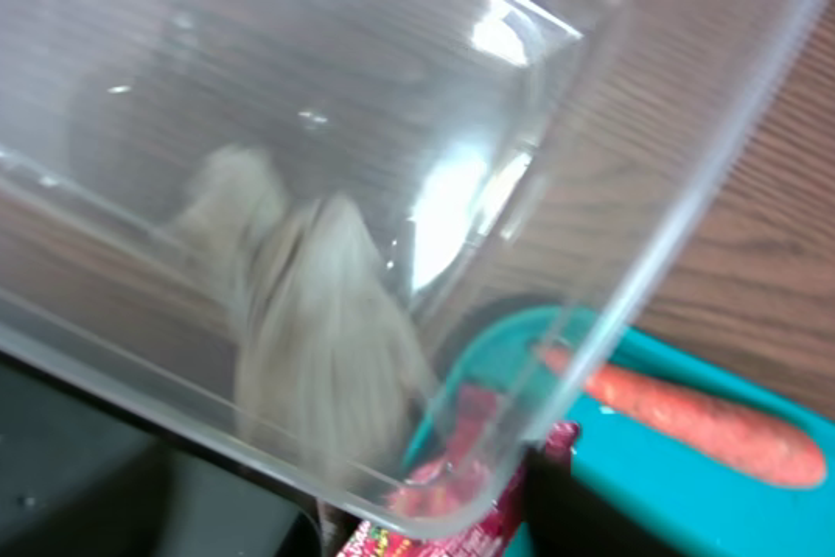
Say whether the arm needs to shift left or right to align with the carrot at (748, 441).

I'd say right.

my fingertips and the teal tray at (725, 515), less than 0.1m apart?

No.

